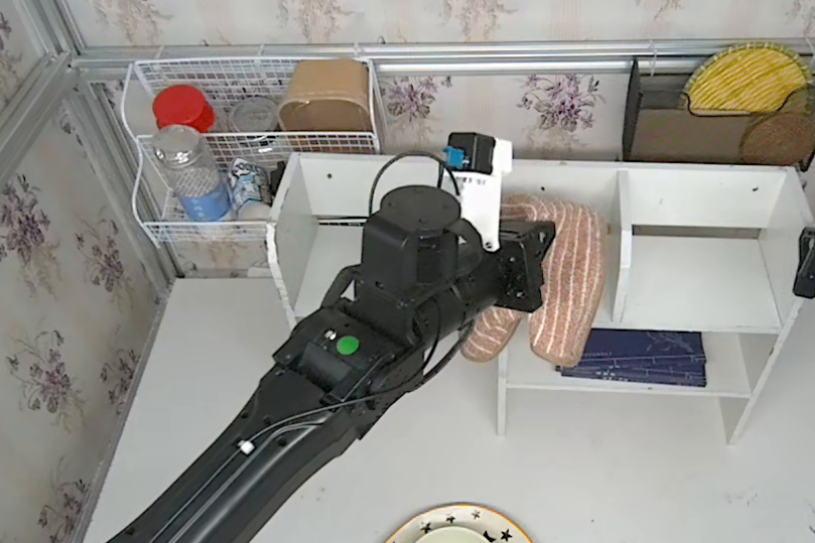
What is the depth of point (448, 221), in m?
0.500
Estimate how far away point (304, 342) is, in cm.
50.7
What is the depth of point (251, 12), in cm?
94.5
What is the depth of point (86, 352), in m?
1.019
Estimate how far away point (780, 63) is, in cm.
94.2
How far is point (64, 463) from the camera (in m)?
0.967
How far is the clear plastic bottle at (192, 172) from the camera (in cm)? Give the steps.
Edge pixels: (171, 124), (212, 219)
Actual size ~ 12.2 cm
Apparent size = sqrt((212 - 171)**2 + (219 - 124)**2) = 103 px
Focal length ~ 740 px
Depth = focal length * actual size / apparent size = 740 * 12.2 / 103 = 87.7 cm
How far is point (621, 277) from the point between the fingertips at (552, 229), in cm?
13.0
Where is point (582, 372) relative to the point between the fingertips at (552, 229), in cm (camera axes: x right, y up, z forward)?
5.6, -14.4, 24.4
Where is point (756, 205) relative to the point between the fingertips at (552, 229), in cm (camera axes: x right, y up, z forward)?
25.2, 5.5, 18.1
